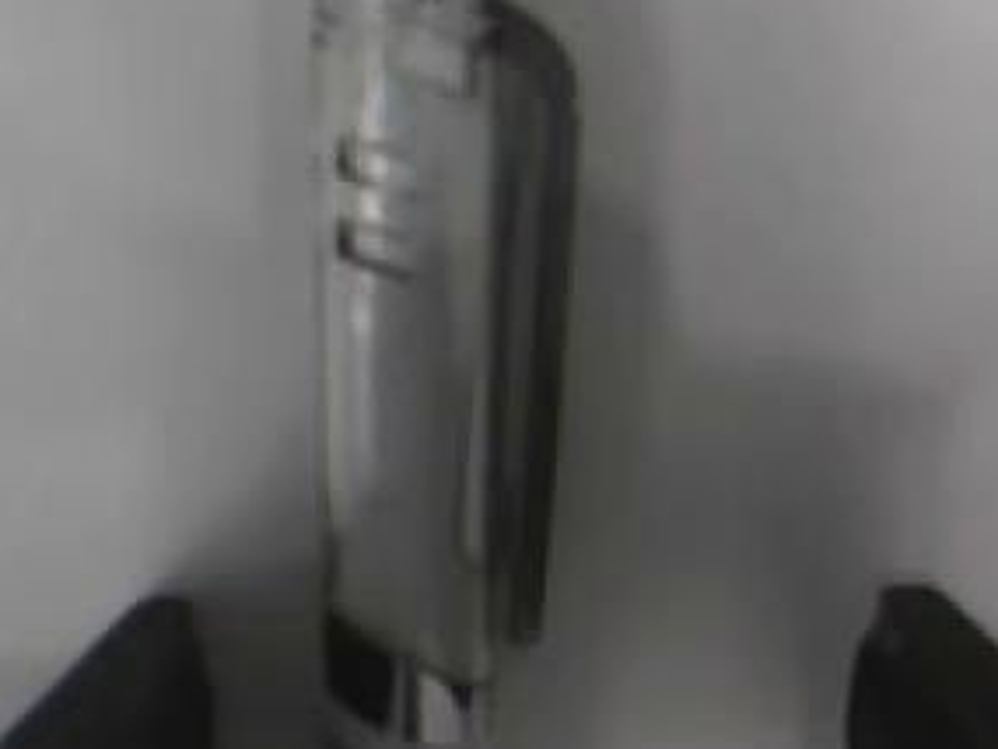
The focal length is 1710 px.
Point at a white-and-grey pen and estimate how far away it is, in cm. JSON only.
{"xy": [446, 96], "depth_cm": 9.7}
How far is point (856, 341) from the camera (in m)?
0.114
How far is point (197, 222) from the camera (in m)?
0.108
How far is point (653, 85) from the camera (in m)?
0.107
